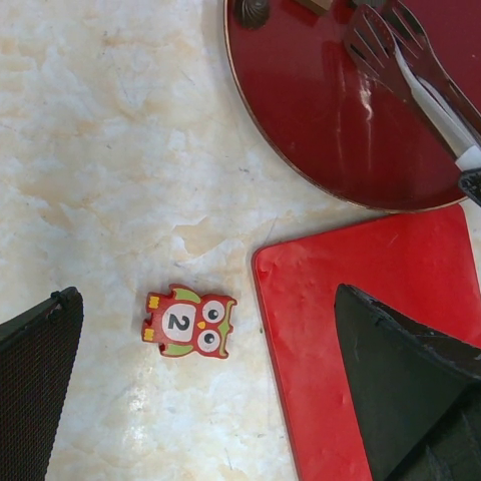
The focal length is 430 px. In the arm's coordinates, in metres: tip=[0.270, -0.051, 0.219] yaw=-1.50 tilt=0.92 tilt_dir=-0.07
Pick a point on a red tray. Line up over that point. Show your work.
Red tray: pixel (403, 255)
Spot straight below the gripper: (163, 275)
Offset right in the picture ≈ 0.208 m
Offset up in the picture ≈ 0.016 m
Picture right, in the arm's axes = (cos(yaw), sin(yaw)) = (cos(-1.50), sin(-1.50)) = (0.071, -0.997)
Picture up, in the arm's axes = (-sin(yaw), cos(yaw)) = (0.997, 0.071)
Move = offset right × picture right + offset up × picture up = 0.208 × (0.071, -0.997) + 0.016 × (0.997, 0.071) = (0.031, -0.206) m
Goal = tip + move = (0.270, -0.051) + (0.031, -0.206) = (0.301, -0.257) m
Distance to move = √(0.031² + (-0.206)²) = 0.208 m
Lined up to begin with (within 0.02 m)? 0.208 ≥ 0.02, so no
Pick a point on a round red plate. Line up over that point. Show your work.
Round red plate: pixel (350, 137)
Spot straight below the gripper: (163, 275)
Offset right in the picture ≈ 0.159 m
Offset up in the picture ≈ 0.118 m
Picture right, in the arm's axes = (cos(yaw), sin(yaw)) = (cos(-1.50), sin(-1.50)) = (0.071, -0.997)
Picture up, in the arm's axes = (-sin(yaw), cos(yaw)) = (0.997, 0.071)
Move = offset right × picture right + offset up × picture up = 0.159 × (0.071, -0.997) + 0.118 × (0.997, 0.071) = (0.129, -0.150) m
Goal = tip + move = (0.270, -0.051) + (0.129, -0.150) = (0.399, -0.201) m
Distance to move = √(0.129² + (-0.150)²) = 0.198 m
Lined up to begin with (within 0.02 m)? 0.198 ≥ 0.02, so no
